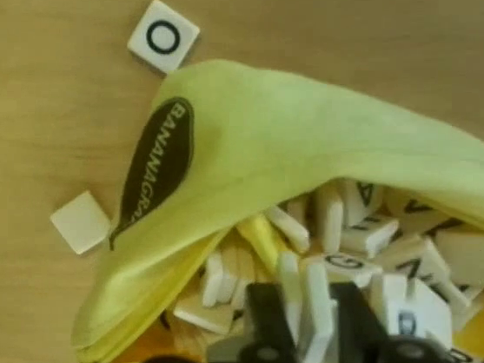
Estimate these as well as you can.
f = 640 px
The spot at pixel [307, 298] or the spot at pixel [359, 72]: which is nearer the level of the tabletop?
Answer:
the spot at pixel [359, 72]
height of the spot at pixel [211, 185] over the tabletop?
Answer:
0.082m
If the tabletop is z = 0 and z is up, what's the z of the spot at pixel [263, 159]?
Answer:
0.081m
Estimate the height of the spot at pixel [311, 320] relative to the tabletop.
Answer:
0.097m
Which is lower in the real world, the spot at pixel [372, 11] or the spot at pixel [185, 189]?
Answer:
the spot at pixel [372, 11]
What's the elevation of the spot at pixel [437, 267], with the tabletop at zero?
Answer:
0.076m
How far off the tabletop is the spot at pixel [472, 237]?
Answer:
0.076m
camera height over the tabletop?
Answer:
0.232m
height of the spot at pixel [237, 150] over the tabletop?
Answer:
0.079m
